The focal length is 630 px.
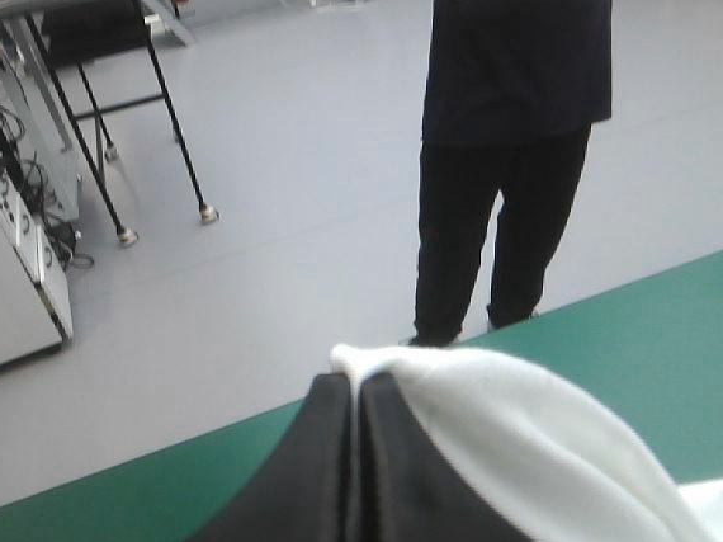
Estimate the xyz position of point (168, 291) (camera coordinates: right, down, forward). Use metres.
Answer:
(-0.725, 0.076, 2.351)

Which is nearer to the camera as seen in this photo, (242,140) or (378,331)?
(378,331)

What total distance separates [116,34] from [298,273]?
1.09 m

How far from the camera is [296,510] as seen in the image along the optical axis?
0.07m

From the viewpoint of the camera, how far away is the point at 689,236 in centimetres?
219.3

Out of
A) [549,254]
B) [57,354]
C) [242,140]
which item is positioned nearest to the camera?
[549,254]

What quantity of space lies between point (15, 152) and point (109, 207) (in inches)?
16.40

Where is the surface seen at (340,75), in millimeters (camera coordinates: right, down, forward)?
(-128, -1195, 3799)

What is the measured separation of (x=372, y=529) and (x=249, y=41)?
4.84 m

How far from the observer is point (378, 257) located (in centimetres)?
233.2

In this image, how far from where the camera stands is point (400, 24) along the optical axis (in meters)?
4.42

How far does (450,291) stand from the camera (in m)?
1.68

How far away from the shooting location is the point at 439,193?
1458mm

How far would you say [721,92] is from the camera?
3.03 m

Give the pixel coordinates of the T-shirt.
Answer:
(523, 449)

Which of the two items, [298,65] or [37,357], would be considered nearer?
[37,357]

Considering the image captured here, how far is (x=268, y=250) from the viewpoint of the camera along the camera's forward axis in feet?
8.07

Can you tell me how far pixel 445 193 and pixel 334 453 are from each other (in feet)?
4.56
